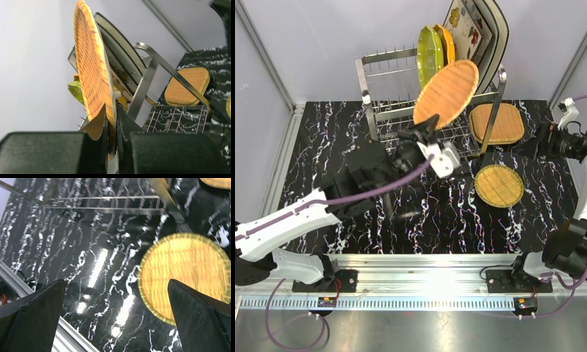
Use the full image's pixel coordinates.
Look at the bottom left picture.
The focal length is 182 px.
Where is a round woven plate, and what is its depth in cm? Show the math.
Location: (186, 276)
Edge pixels: (140, 293), (228, 257)
Apparent size = sqrt((228 - 140)^2 + (293 - 257)^2) = 95 px
Real size ≈ 17.8 cm
Depth = focal length * real size / apparent size = 182 * 17.8 / 95 = 34.1 cm
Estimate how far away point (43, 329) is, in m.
0.107
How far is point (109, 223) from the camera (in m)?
0.483
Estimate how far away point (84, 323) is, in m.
0.481
